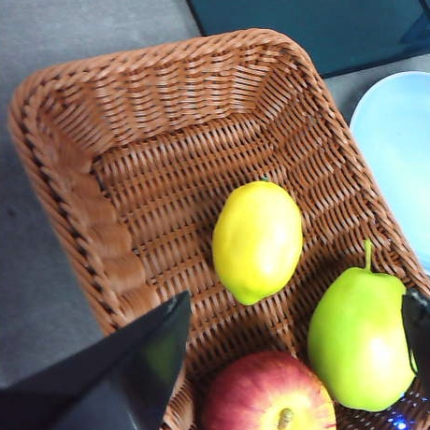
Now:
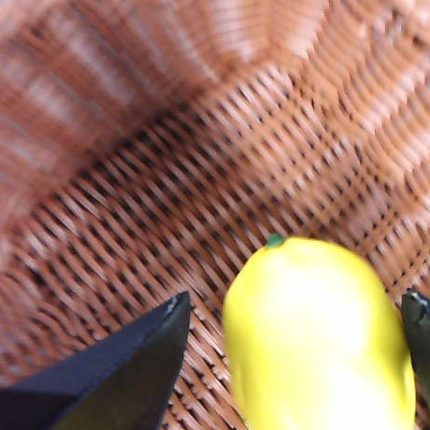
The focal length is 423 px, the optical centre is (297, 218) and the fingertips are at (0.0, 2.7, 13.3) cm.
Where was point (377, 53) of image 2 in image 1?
[308, 125]
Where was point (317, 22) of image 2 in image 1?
[283, 104]
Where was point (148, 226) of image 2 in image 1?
[172, 177]
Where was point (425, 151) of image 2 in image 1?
[321, 176]
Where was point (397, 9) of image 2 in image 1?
[321, 107]
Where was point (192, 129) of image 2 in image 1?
[206, 136]
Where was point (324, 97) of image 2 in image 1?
[277, 141]
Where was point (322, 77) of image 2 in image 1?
[279, 131]
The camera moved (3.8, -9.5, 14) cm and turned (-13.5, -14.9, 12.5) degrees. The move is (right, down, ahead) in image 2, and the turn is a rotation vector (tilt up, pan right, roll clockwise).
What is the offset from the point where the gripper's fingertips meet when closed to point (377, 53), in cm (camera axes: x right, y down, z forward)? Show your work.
In image 1: (308, 125)
Lens distortion: small
With the camera's turn undone = (308, 125) rotated by (13.5, 14.9, -12.5) degrees = (392, -6)
Disparity in y = -6 - 53 = -59 px
Pixels from centre = -6 - 218 = -224 px
Depth = (focal length · move down - pixels from centre · move ahead) / disparity = (423 · (-9.5) - (-224) · 14) / (-59) = (-4018.5 - (-3136)) / (-59) = -882.5 / (-59) = 15.0 cm
Right of the camera = (x - centre x) · depth / focal length = (377 - 297) · 15.0 / 423 = 2.8 cm
Down from the camera = (y - centre y) · depth / focal length = (53 - 218) · 15.0 / 423 = -5.9 cm
Offset = (right, down, depth) - fingertips = (2.8, -5.9, 15.0) - (0.0, 2.7, 13.3) = (2.8, -8.6, 1.7) cm
Between the fingers? no
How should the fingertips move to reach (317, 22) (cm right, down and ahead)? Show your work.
In image 1: (283, 104)
Lens distortion: too large to triangulate
Depth ≈ 16.1 cm
Right of the camera = (x - centre x) · depth / focal length = (317 - 297) · 16.1 / 423 = 0.8 cm
Down from the camera = (y - centre y) · depth / focal length = (22 - 218) · 16.1 / 423 = -7.5 cm
Offset = (right, down, depth) - fingertips = (0.8, -7.5, 16.1) - (0.0, 2.7, 13.3) = (0.8, -10.2, 2.8) cm
Between the fingers? no
